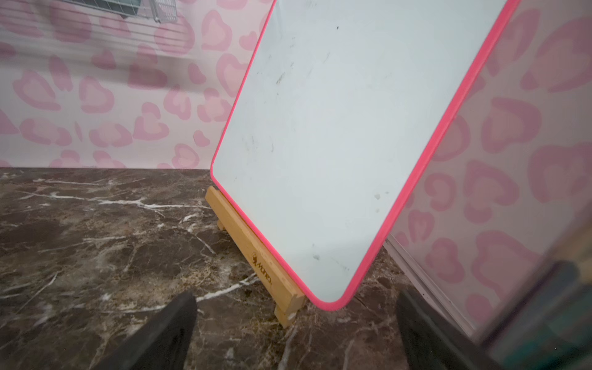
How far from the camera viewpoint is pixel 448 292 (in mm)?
322

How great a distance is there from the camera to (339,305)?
0.524 feet

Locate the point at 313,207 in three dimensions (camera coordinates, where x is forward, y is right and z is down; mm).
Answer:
(192, 18, 19)

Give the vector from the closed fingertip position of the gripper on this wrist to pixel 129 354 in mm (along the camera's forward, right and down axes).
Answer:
(-35, -49, -5)

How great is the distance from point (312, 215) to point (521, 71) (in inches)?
11.77

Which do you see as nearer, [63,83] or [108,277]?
[108,277]

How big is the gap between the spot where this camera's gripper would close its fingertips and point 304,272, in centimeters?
9.4

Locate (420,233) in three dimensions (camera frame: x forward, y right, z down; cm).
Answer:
(37.2, 22.8, 8.0)

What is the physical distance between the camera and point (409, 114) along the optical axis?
150mm

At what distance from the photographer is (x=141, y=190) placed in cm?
36.7

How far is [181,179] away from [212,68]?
22.1 cm

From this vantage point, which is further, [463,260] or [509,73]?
[463,260]

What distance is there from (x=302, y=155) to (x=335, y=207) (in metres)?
0.064

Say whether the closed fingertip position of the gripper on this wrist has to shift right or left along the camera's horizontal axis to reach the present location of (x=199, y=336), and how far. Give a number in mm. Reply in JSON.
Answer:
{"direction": "left", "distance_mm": 87}

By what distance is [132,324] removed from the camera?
7.49 inches

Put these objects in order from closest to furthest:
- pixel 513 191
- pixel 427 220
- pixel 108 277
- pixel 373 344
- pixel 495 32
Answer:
pixel 495 32, pixel 373 344, pixel 108 277, pixel 513 191, pixel 427 220

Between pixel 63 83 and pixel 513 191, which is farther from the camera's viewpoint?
pixel 63 83

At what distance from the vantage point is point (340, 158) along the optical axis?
0.598 feet

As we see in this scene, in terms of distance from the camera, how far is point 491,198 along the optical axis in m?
0.271

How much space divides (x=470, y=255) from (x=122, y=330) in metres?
0.421

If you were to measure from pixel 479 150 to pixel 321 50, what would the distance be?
0.250 m

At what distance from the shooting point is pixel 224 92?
0.448 metres

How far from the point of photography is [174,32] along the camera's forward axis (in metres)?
0.386

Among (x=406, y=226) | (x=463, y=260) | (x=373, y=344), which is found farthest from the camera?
(x=406, y=226)

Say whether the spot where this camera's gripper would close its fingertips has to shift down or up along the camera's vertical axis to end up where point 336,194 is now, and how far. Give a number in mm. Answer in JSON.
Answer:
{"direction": "up", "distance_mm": 44}

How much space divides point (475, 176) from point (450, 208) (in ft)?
0.190

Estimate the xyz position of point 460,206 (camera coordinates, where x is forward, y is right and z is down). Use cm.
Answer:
(30.8, 24.8, 2.9)
